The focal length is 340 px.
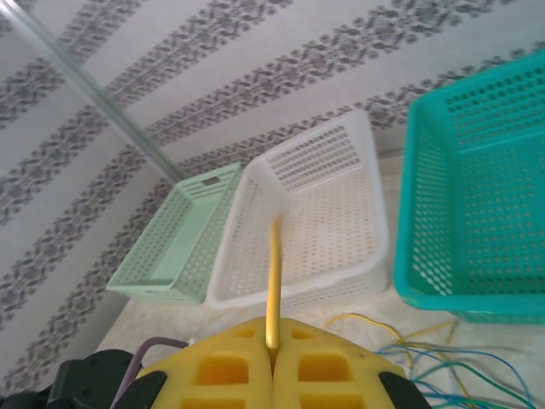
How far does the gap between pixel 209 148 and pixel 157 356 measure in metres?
0.502

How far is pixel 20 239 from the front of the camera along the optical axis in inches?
28.07

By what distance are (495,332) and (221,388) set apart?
37.4cm

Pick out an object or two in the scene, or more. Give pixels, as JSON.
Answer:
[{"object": "yellow cable", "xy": [273, 256]}]

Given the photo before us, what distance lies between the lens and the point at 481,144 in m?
0.496

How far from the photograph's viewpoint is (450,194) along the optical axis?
0.464 metres

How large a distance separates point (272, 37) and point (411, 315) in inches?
19.10

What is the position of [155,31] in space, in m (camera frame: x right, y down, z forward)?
(-0.232, -0.348, 0.657)

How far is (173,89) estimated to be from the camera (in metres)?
0.758

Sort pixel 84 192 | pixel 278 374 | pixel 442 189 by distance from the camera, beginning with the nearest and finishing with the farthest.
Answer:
1. pixel 278 374
2. pixel 442 189
3. pixel 84 192

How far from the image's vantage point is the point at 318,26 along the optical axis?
529mm

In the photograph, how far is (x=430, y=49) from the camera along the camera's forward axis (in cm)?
49.2

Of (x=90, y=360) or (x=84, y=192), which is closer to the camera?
(x=90, y=360)

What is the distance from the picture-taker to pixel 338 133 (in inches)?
24.08

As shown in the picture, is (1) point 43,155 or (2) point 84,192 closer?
(1) point 43,155

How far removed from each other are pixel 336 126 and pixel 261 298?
1.144 ft

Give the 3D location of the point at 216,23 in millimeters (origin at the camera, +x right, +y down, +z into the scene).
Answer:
(-100, -329, 592)

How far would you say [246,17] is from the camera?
0.562 meters
